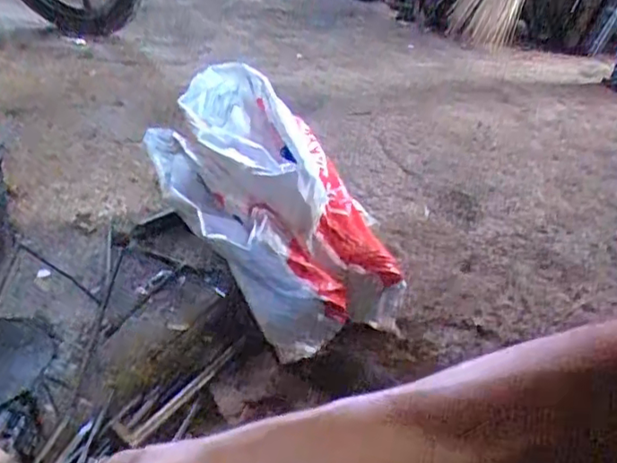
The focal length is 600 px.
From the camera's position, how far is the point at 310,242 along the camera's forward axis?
2.411 ft

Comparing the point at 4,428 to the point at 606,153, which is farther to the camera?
the point at 606,153

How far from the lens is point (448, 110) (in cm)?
156.1

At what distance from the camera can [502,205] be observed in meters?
1.14

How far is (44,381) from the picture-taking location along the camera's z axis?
0.69m

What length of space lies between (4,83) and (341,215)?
42.33 inches

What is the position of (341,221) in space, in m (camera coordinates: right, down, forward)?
(0.043, -0.013, 0.781)

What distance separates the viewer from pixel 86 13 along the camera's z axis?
1.99 m

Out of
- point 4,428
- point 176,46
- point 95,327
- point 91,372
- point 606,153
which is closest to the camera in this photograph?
point 4,428

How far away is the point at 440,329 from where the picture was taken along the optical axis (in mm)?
845

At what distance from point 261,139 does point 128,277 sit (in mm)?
293

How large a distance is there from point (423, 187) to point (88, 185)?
2.128ft

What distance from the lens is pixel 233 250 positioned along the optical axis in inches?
27.12

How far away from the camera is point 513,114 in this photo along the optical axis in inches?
62.24

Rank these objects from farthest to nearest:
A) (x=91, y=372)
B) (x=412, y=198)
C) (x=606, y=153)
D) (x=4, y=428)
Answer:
(x=606, y=153) > (x=412, y=198) > (x=91, y=372) > (x=4, y=428)

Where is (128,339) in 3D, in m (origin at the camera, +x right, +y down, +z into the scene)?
(-0.226, 0.136, 0.767)

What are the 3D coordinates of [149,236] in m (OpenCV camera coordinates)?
(-0.254, 0.008, 0.970)

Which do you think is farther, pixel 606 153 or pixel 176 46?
pixel 176 46

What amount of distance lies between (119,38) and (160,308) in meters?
1.42

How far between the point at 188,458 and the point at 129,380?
1.315 ft

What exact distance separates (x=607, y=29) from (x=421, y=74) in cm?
62.5

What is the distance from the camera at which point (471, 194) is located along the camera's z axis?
3.891ft

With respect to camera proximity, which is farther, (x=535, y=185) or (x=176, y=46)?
(x=176, y=46)
